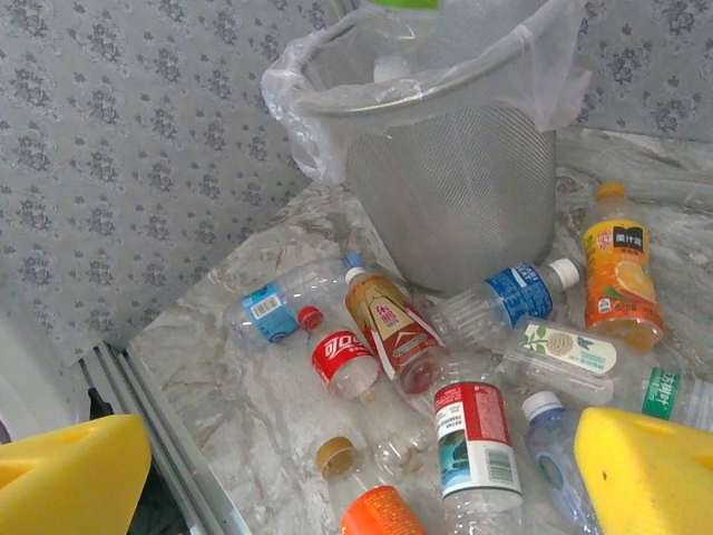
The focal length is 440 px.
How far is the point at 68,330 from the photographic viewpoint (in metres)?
0.707

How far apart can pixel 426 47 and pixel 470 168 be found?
23.3 centimetres

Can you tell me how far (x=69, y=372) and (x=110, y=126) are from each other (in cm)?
39.8

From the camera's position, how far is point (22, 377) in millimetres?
361

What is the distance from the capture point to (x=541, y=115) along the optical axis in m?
0.360

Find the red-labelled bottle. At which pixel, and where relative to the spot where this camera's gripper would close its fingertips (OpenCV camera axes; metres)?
(347, 356), offset (-0.013, 0.057, 0.366)

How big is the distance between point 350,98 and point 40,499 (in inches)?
13.04

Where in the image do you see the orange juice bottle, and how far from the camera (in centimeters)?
(617,278), 40.6 centimeters

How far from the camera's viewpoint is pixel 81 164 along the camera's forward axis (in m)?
0.638

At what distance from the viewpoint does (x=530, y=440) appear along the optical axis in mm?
369

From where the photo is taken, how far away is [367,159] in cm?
39.5

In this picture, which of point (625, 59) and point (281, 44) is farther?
point (281, 44)

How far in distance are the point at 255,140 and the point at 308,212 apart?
0.170 meters

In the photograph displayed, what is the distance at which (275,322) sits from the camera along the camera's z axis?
556mm

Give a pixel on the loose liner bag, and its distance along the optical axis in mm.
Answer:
(296, 85), 417 mm

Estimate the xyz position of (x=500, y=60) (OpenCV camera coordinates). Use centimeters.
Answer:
(10.3, -14.9, 31.1)

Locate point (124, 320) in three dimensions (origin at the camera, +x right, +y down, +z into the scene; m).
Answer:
(-0.412, 0.093, 0.763)

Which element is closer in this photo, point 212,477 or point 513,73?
point 513,73

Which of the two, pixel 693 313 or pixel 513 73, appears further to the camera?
pixel 693 313

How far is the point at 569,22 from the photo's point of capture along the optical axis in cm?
33.8

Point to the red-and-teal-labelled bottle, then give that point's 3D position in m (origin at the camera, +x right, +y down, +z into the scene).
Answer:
(478, 438), at (0.098, 0.139, 0.353)
